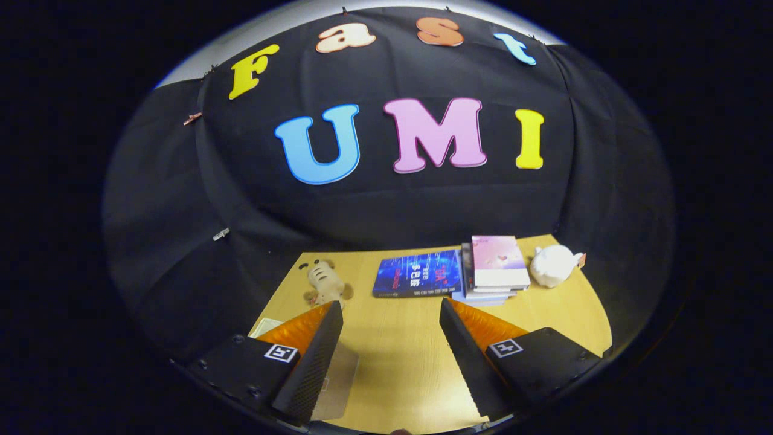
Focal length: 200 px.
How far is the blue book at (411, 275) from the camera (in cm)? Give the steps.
Physical size ≈ 27.2 cm
Edges: (375, 279), (461, 271)
Apparent size = √((461 - 375)² + (279 - 271)²) = 86 px
Depth = focal length × physical size / apparent size = 200 × 27.2 / 86 = 63.3 cm
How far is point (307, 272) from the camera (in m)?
0.76
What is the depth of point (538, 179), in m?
0.64
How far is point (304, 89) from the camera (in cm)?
52.6
